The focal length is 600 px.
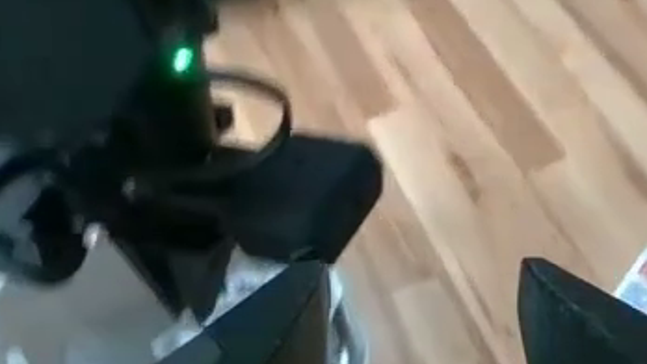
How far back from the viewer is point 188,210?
22.5cm

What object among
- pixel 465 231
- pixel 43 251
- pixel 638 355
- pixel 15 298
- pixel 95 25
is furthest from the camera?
pixel 465 231

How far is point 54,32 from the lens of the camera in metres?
0.14

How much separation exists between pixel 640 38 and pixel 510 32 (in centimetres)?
11.8

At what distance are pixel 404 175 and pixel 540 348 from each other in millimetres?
380

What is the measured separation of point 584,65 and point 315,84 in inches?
9.31

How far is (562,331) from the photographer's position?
8.3 centimetres

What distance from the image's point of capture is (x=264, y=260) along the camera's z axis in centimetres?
21.5

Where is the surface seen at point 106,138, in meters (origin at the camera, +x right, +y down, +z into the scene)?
(-0.067, -0.014, 0.194)

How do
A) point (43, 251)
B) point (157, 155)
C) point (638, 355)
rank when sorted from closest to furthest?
point (638, 355)
point (43, 251)
point (157, 155)

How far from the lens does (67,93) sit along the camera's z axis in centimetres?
14.4

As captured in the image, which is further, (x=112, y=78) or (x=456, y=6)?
(x=456, y=6)

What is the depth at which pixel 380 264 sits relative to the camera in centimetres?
43.4

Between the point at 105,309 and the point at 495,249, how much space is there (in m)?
0.28

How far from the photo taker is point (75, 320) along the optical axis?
425 millimetres

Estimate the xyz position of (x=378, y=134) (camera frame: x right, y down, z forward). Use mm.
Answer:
(46, -39, 492)

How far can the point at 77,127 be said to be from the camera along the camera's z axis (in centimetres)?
14.9

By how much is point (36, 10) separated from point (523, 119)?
419 mm

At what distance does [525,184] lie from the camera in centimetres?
45.5

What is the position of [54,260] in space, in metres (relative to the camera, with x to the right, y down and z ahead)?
(-0.083, 0.025, 0.196)

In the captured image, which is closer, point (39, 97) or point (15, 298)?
point (39, 97)

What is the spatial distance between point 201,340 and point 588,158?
45.0 cm

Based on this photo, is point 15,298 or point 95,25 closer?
point 95,25
